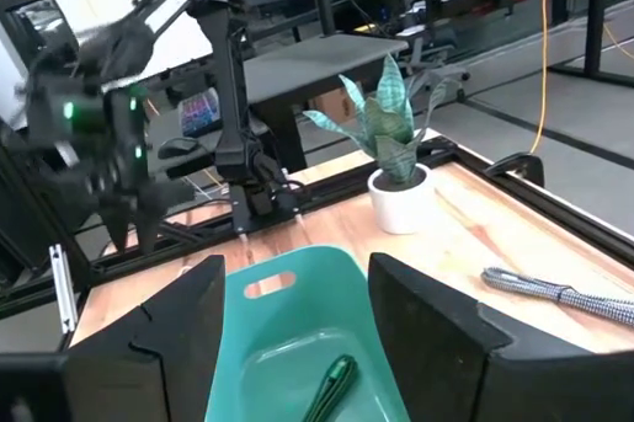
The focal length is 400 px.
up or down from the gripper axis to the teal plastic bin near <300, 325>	down
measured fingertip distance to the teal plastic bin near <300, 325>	395 millimetres
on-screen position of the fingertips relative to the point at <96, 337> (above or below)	above
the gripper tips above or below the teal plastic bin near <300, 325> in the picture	above
